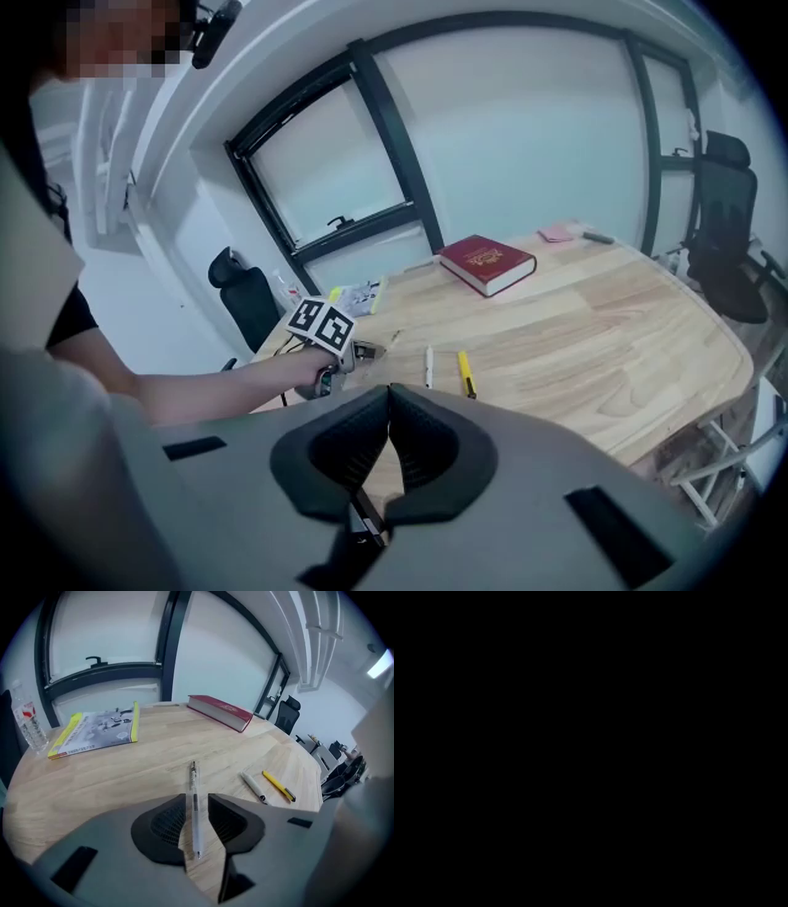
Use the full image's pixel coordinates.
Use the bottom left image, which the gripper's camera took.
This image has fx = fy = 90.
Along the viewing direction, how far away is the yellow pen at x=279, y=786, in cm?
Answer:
about 15.8cm
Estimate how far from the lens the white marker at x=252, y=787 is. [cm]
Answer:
about 15.2cm
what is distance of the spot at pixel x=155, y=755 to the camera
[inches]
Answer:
about 6.8in
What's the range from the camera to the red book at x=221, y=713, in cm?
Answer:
about 32.9cm
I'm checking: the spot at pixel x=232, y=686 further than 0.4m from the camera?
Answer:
yes
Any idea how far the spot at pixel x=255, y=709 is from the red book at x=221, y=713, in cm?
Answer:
about 175.6cm
